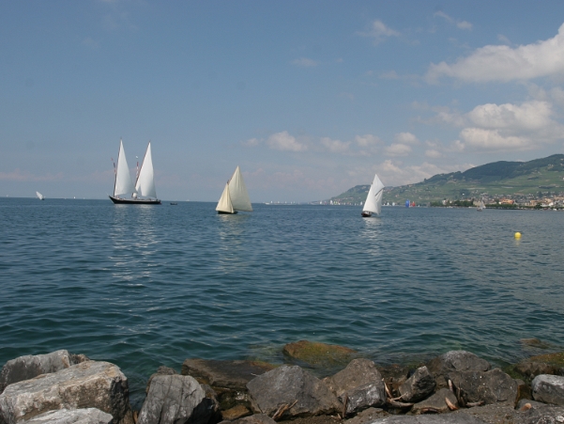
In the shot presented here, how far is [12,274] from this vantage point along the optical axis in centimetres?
2207

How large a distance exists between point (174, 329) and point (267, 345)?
3216mm

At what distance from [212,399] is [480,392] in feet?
17.7

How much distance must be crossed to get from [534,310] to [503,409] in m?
11.0

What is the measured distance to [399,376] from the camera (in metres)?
10.6

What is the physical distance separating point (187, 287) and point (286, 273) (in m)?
6.37

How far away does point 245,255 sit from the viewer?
32981 millimetres

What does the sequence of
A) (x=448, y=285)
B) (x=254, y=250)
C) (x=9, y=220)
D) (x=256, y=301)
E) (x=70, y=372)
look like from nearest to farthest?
(x=70, y=372), (x=256, y=301), (x=448, y=285), (x=254, y=250), (x=9, y=220)

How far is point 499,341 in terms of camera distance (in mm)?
13875

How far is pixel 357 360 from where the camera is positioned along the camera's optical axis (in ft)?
33.3

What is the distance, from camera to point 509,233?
206 feet

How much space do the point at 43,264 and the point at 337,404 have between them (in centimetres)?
2197

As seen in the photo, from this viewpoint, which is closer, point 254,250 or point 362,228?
point 254,250

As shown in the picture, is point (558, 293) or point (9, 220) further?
point (9, 220)

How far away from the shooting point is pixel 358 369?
32.1 feet

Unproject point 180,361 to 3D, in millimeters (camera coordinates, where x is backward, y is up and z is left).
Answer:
(-11669, -3821, 2591)

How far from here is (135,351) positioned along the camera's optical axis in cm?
1215

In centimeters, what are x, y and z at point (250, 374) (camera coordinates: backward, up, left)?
(-1033, -369, 72)

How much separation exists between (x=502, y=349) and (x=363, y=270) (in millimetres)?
13836

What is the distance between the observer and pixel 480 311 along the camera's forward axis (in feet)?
57.3

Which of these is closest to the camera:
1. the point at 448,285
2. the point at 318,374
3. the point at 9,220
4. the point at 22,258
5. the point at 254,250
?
the point at 318,374

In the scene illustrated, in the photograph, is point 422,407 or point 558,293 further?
point 558,293

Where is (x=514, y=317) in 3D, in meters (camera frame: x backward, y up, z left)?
(-16.80, -3.91, -8.63)
